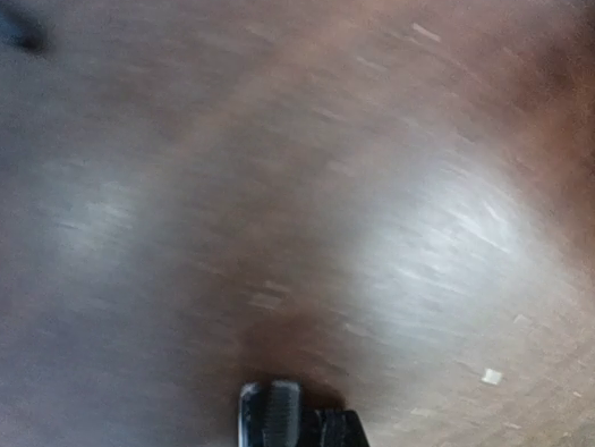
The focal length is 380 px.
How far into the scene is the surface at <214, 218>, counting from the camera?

0.08 m.

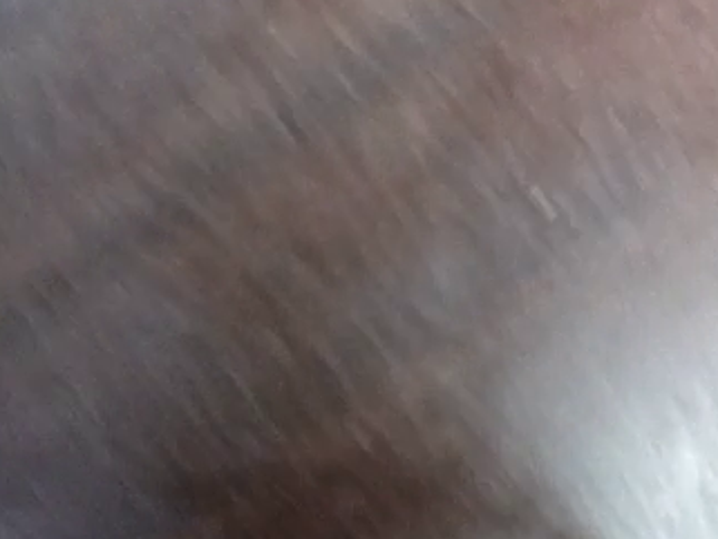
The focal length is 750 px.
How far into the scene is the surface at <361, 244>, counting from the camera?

0.09 m.

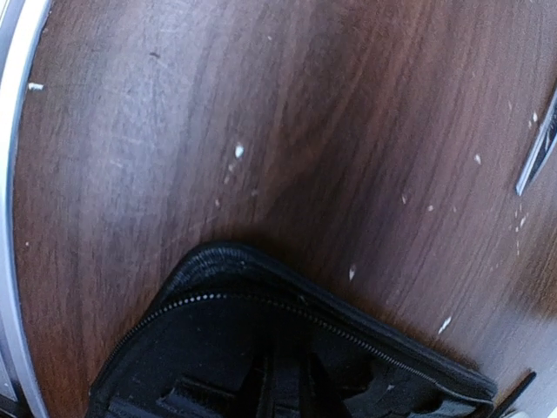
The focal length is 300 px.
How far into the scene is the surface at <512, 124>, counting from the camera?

0.09 m.

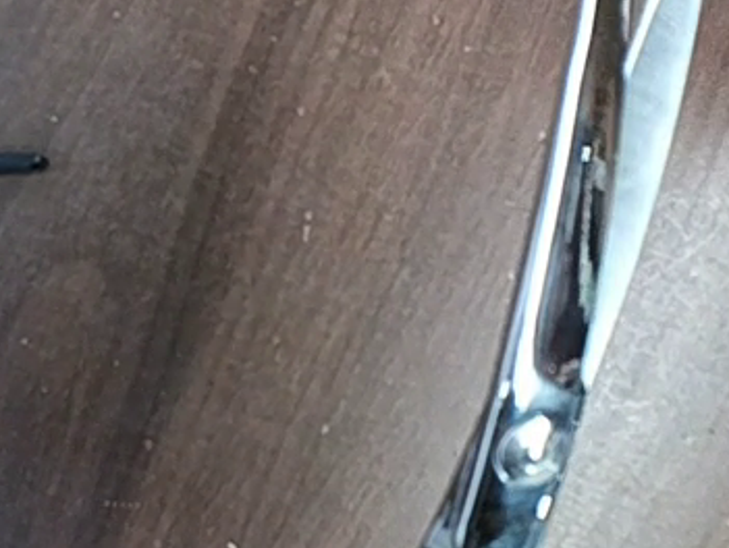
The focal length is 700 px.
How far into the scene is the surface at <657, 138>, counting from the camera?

0.09 m.

